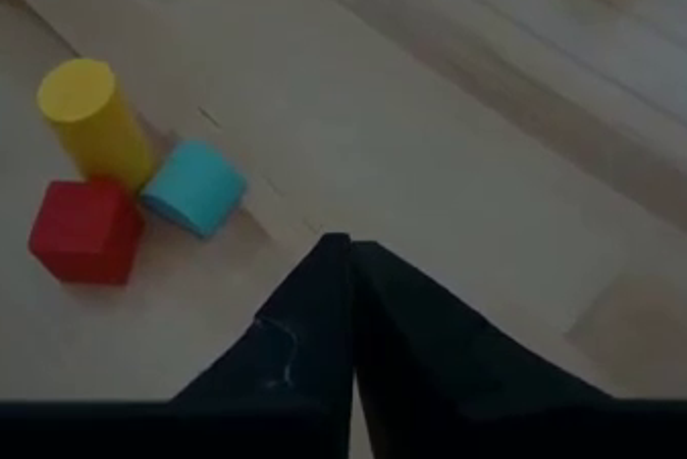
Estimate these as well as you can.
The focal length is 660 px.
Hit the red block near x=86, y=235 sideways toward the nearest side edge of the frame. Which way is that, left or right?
Left
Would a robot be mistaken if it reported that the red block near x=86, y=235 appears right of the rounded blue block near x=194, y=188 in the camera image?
Yes
